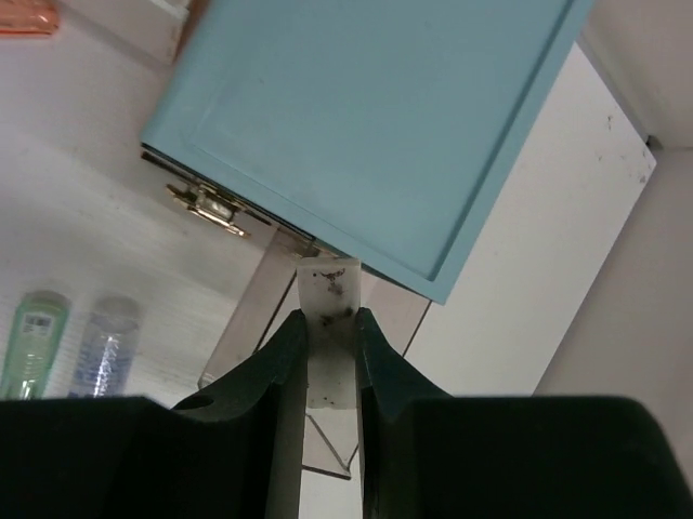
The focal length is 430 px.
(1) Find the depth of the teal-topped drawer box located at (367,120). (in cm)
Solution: About 19.0 cm
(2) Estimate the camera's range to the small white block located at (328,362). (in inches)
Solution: About 5.6 in
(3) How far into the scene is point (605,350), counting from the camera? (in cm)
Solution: About 47.5 cm
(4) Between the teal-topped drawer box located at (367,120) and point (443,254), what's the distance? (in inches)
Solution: About 3.1 in
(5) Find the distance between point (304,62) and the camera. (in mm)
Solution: About 172 mm
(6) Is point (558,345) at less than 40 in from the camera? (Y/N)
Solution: Y
